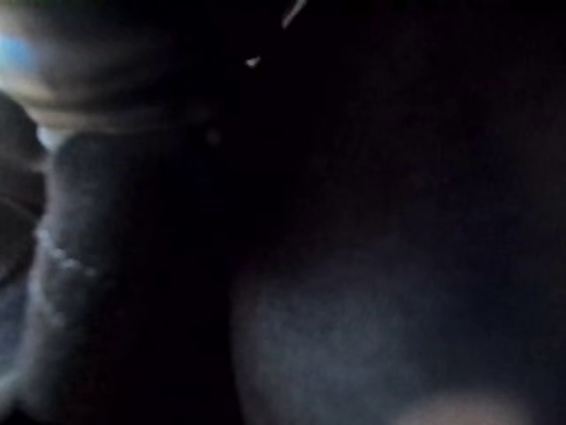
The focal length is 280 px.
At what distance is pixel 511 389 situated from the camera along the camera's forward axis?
5.9 centimetres

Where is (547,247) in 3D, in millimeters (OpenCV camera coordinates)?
(59, 4, 58)

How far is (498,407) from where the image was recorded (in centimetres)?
6.0

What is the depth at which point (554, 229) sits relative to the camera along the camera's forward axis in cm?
5.8

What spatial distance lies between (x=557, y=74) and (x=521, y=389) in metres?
0.068

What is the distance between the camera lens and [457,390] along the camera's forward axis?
6.5 cm

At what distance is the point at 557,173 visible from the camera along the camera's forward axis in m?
0.058

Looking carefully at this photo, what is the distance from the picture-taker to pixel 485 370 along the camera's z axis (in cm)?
6.2

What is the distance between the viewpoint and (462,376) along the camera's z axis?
0.065m

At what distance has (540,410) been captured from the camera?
2.17 inches

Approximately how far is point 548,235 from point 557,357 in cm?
2.5

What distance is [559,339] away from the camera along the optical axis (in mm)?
55

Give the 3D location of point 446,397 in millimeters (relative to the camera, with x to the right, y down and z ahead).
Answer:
(42, 41, 66)

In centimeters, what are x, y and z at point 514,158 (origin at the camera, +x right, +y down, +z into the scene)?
(5.7, -1.6, 6.5)
